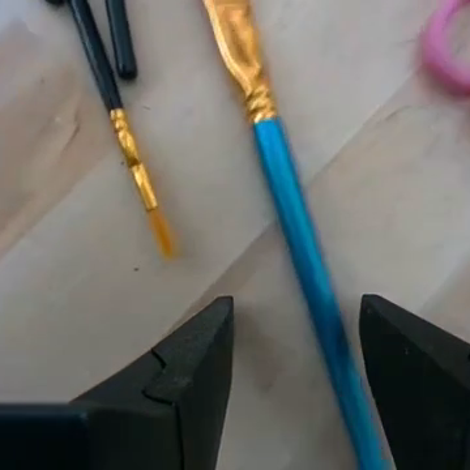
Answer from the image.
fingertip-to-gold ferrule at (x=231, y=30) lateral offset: Left 0.7 in
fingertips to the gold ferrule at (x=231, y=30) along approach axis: 0.9 in
